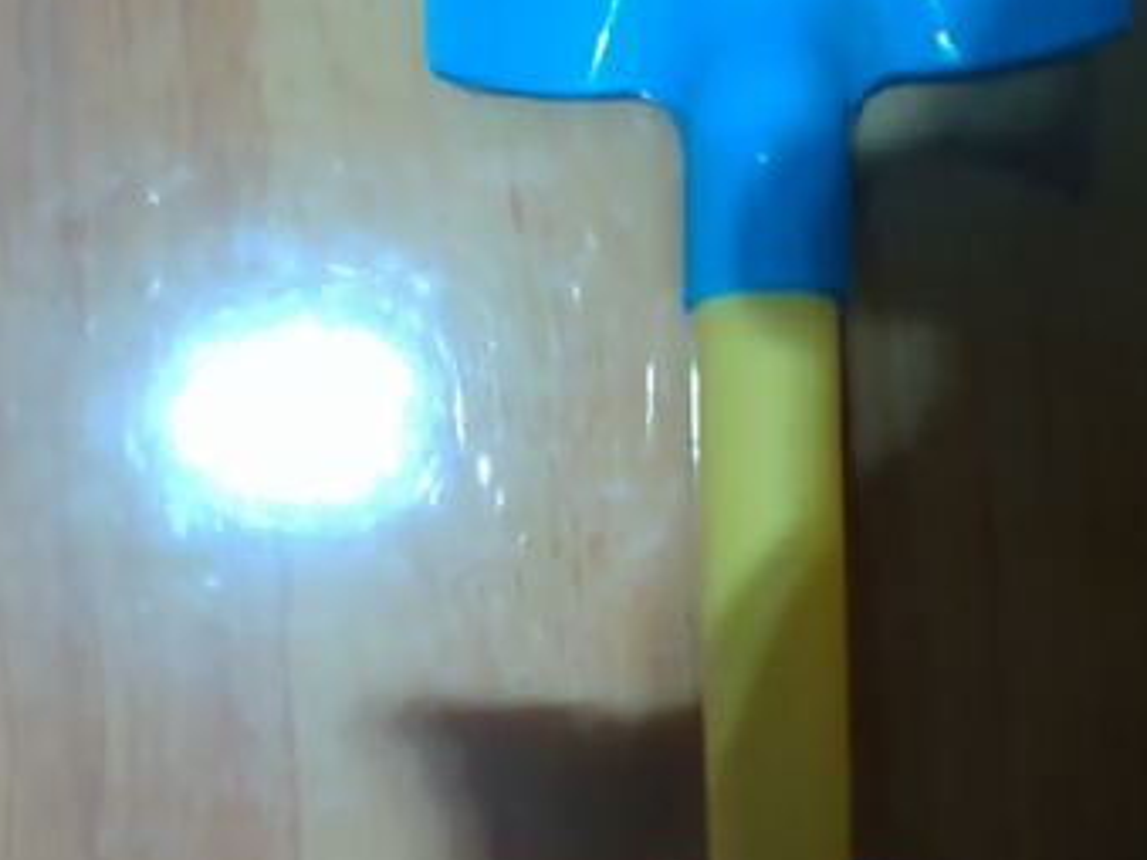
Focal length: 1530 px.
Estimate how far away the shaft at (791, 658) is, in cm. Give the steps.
True size ≈ 1.7 cm
Edge pixels: (700, 660), (846, 657)
Apparent size = √((846 - 700)² + (660 - 657)²) = 146 px
Depth = focal length · true size / apparent size = 1530 · 1.7 / 146 = 17.8 cm
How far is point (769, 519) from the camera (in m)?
0.182
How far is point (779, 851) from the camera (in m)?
0.181
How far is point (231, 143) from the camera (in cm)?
23.7
